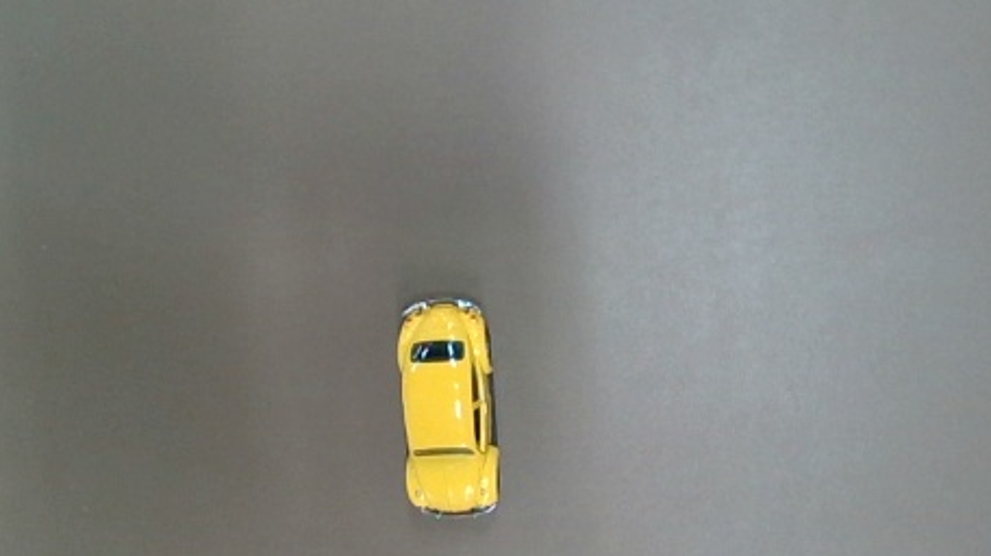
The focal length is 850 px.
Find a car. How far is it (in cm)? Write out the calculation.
Pixel: (448, 409)
Endpoints: (440, 301), (455, 513)
Span in pixels = sqrt((455 - 440)^2 + (513 - 301)^2) = 213 px
Physical span ≈ 10.8 cm
Distance from the camera = focal length * physical span / span in pixels = 850 * 10.8 / 213 = 43.1 cm
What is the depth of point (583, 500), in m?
0.44
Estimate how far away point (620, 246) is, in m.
0.42
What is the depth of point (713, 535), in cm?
43.6
